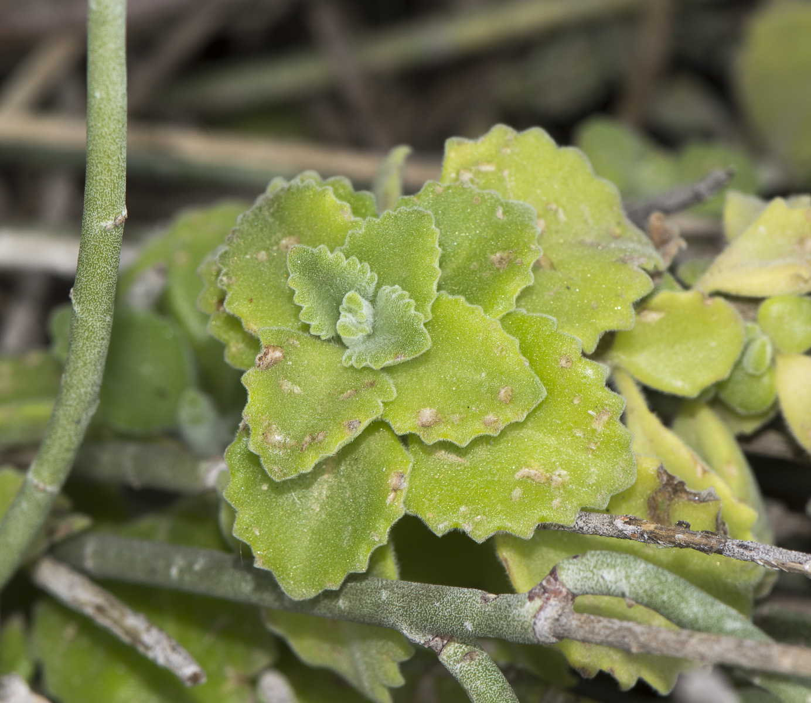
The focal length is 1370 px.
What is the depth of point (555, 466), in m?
0.214
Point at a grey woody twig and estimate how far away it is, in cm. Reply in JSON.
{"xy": [115, 618], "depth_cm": 24.7}
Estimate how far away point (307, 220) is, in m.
0.224
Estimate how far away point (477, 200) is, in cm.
22.4
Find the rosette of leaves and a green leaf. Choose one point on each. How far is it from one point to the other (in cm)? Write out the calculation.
Rosette of leaves: pixel (426, 354), depth ≈ 21.9 cm
Green leaf: pixel (531, 450), depth ≈ 21.6 cm
Offset in the image plane ≈ 2.2 cm
Depth offset = 21.9 − 21.6 = 0.3 cm
Straight-line distance = √(offset in the image plane² + depth offset²) = √(2.2² + 0.3²) = 2.2 cm
